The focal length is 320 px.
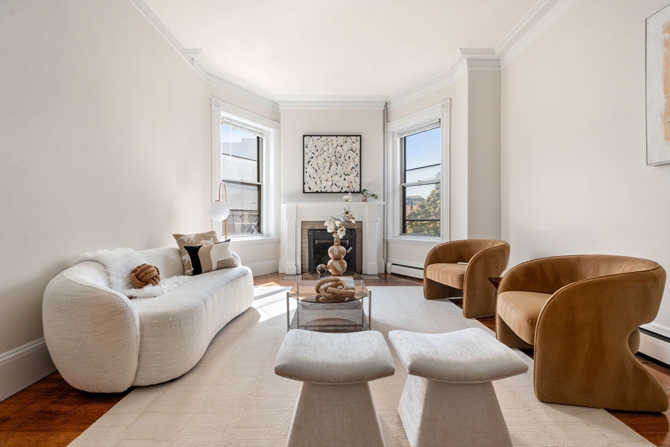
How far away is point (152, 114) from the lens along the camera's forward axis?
3.27 meters

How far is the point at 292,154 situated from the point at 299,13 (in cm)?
249

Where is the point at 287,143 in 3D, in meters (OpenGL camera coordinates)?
(-0.81, 1.37, -5.50)

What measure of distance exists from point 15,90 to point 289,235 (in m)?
3.77

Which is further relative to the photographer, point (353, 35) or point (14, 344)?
point (353, 35)

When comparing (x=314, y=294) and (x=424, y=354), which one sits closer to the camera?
(x=424, y=354)

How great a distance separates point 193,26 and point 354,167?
2979 mm

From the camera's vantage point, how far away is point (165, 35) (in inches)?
137

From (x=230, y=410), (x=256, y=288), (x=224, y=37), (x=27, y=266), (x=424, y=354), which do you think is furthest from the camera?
(x=256, y=288)

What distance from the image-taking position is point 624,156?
7.84 feet

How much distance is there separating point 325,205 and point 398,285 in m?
1.76

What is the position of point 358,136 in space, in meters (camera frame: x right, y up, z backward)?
(0.41, 1.49, -5.49)

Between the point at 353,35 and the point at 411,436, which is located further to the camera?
the point at 353,35

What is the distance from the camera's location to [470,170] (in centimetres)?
416

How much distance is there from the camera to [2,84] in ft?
5.94

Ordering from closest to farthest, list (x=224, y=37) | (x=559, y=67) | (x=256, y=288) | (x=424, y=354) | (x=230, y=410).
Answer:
(x=424, y=354)
(x=230, y=410)
(x=559, y=67)
(x=224, y=37)
(x=256, y=288)

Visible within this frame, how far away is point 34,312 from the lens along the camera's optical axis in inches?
79.7

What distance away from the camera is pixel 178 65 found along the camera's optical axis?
379cm

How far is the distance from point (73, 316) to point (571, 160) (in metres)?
3.91

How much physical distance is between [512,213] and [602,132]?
142 centimetres

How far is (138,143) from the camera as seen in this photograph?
304 centimetres

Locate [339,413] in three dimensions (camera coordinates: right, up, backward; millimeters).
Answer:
(17, -738, -1249)

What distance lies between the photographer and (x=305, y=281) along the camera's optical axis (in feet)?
9.87
